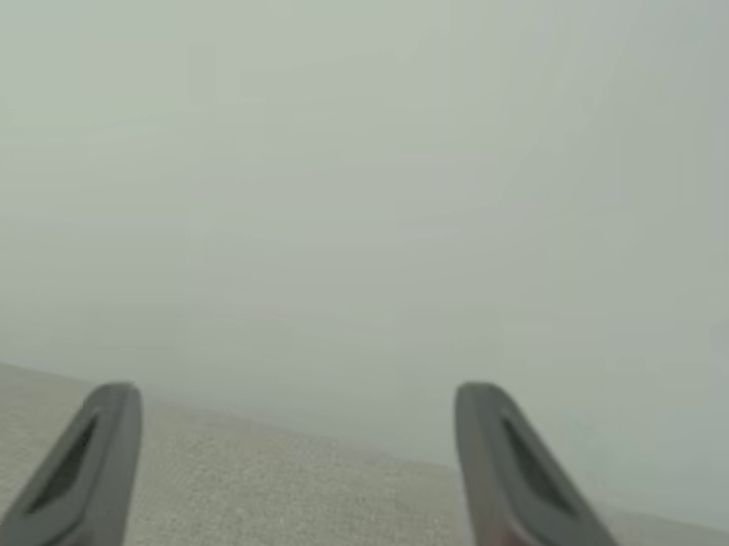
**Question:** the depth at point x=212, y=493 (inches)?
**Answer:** roughly 15.3 in

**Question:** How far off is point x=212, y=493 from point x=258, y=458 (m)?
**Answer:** roughly 0.052 m

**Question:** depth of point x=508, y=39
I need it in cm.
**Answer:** roughly 59.7 cm

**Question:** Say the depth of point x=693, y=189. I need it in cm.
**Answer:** roughly 60.4 cm

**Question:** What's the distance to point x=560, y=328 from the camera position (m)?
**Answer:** roughly 0.639 m

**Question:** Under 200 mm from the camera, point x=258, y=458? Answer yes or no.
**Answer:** no

